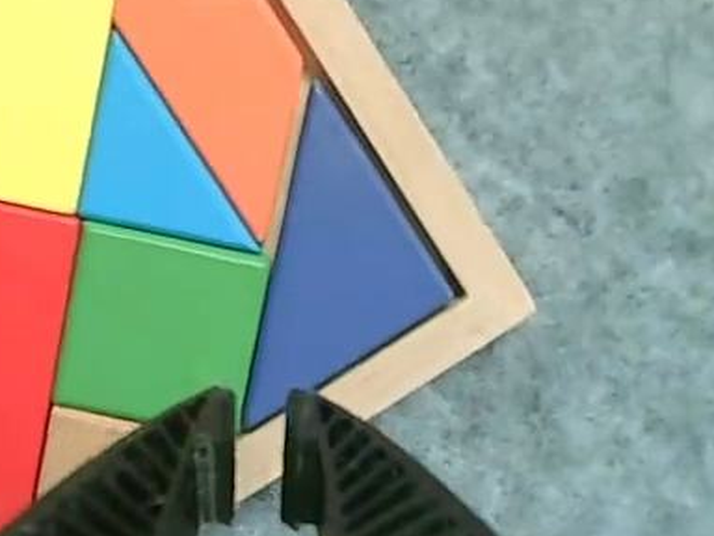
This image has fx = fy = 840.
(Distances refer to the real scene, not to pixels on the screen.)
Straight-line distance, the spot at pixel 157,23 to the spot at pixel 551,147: 0.077 m.
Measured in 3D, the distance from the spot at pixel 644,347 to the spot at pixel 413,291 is 0.049 m.
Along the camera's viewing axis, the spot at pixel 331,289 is 0.156 m out.
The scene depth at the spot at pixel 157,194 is 0.148 m.
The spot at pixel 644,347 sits 0.170 m from the camera.
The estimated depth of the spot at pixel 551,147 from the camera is 0.164 m.
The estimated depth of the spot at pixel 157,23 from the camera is 0.145 m.
